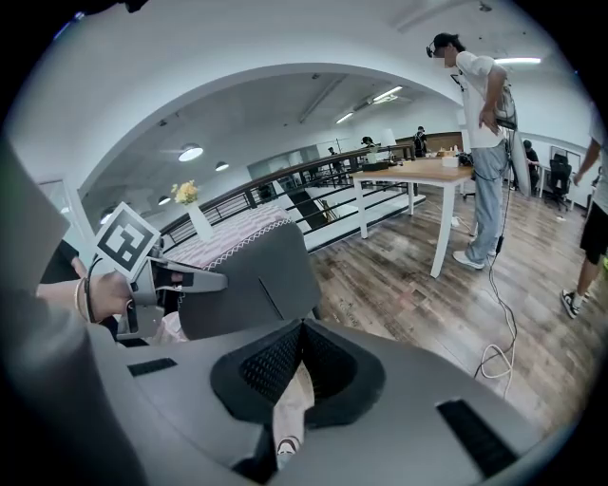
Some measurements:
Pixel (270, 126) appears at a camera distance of 431.3 centimeters.
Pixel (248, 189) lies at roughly 133.3 centimeters from the camera.
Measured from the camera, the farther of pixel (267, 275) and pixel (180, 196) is pixel (180, 196).
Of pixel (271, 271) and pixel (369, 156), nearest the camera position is pixel (271, 271).
